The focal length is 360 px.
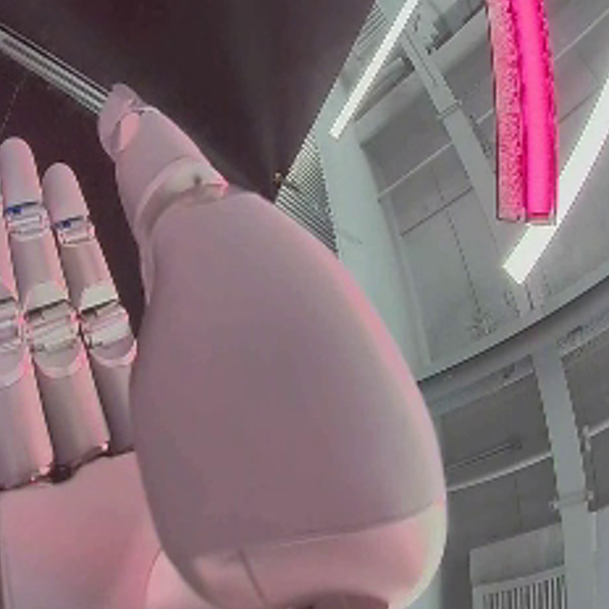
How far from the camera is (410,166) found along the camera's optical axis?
2.873 meters

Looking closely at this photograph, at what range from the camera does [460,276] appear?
8.463 ft

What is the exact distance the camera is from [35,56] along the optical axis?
62.2cm

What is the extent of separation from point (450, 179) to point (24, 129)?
9.137 ft

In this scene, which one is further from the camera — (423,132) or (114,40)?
(423,132)

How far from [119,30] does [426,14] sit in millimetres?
3015

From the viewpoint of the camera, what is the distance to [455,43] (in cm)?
264.8

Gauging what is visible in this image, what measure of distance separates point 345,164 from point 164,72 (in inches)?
72.80

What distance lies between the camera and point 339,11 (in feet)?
3.154

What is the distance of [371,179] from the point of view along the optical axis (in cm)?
295.1

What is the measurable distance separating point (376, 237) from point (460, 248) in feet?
2.109

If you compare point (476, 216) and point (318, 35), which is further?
point (476, 216)

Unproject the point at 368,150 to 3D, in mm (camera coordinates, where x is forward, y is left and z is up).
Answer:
(3137, -620, 1070)

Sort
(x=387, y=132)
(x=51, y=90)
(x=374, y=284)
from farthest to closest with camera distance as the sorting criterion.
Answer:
(x=387, y=132) > (x=374, y=284) > (x=51, y=90)

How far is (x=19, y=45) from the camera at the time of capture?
585 mm

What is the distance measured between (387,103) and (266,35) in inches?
90.35

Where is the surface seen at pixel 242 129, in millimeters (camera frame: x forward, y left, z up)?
(1120, 190, 466)

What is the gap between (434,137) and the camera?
2740 millimetres

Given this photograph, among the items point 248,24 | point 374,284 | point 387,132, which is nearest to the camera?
point 248,24

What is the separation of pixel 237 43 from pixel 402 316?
6.635 ft

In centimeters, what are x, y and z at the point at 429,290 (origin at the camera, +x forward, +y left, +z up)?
(273.4, -95.6, 6.7)

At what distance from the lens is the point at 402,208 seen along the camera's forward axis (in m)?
2.926

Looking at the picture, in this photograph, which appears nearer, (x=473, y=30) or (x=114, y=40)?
(x=114, y=40)
